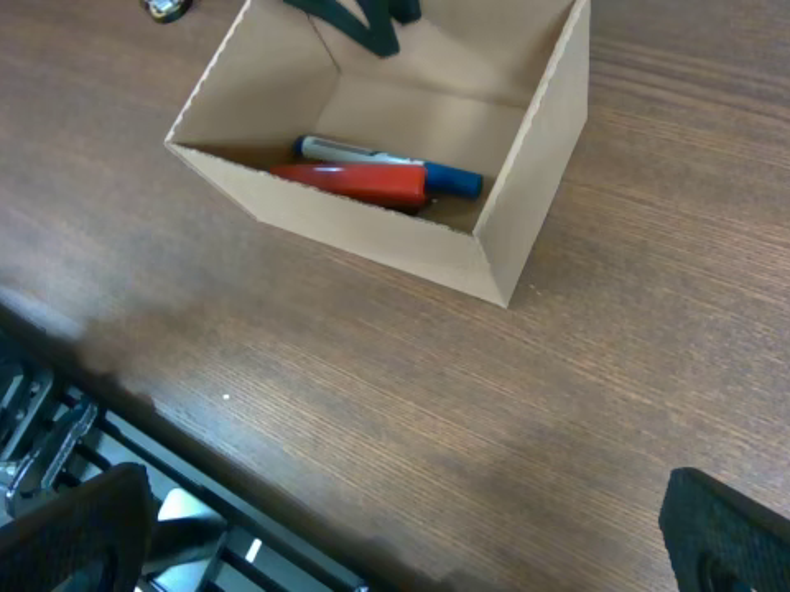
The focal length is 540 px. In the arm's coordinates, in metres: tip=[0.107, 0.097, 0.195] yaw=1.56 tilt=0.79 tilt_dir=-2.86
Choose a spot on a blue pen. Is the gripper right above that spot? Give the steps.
Blue pen: pixel (456, 181)
Going straight down, the gripper lands at: (519, 478)
Error right in the picture: about -0.027 m
Error up in the picture: about 0.177 m
Picture right, in the arm's axes = (cos(yaw), sin(yaw)) = (cos(1.56), sin(1.56)) = (0.011, 1.000)
Picture up, in the arm's axes = (-sin(yaw), cos(yaw)) = (-1.000, 0.011)
Move = error right * picture right + error up * picture up = -0.027 * (0.011, 1.000) + 0.177 * (-1.000, 0.011) = (-0.177, -0.025) m
Goal = tip + move = (0.107, 0.097) + (-0.177, -0.025) = (-0.070, 0.072) m
Length of the move = sqrt((-0.177)^2 + (-0.025)^2) = 0.179 m
Lined up (within 0.02 m)? 0.179 >= 0.02, so no
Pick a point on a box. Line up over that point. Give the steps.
Box: pixel (471, 104)
Going straight down, the gripper lands at: (519, 478)
Error right in the picture: about -0.018 m
Error up in the picture: about 0.241 m
Picture right, in the arm's axes = (cos(yaw), sin(yaw)) = (cos(1.56), sin(1.56)) = (0.011, 1.000)
Picture up, in the arm's axes = (-sin(yaw), cos(yaw)) = (-1.000, 0.011)
Move = error right * picture right + error up * picture up = -0.018 * (0.011, 1.000) + 0.241 * (-1.000, 0.011) = (-0.241, -0.015) m
Goal = tip + move = (0.107, 0.097) + (-0.241, -0.015) = (-0.134, 0.082) m
Length of the move = sqrt((-0.241)^2 + (-0.015)^2) = 0.241 m
Lined up before moving (within 0.02 m)? 0.241 >= 0.02, so no
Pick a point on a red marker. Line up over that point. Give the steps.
Red marker: pixel (387, 186)
Going straight down, the gripper lands at: (519, 478)
Error right in the picture: about -0.066 m
Error up in the picture: about 0.167 m
Picture right, in the arm's axes = (cos(yaw), sin(yaw)) = (cos(1.56), sin(1.56)) = (0.011, 1.000)
Picture up, in the arm's axes = (-sin(yaw), cos(yaw)) = (-1.000, 0.011)
Move = error right * picture right + error up * picture up = -0.066 * (0.011, 1.000) + 0.167 * (-1.000, 0.011) = (-0.168, -0.064) m
Goal = tip + move = (0.107, 0.097) + (-0.168, -0.064) = (-0.061, 0.033) m
Length of the move = sqrt((-0.168)^2 + (-0.064)^2) = 0.180 m
Lined up before moving (within 0.02 m)? 0.180 >= 0.02, so no
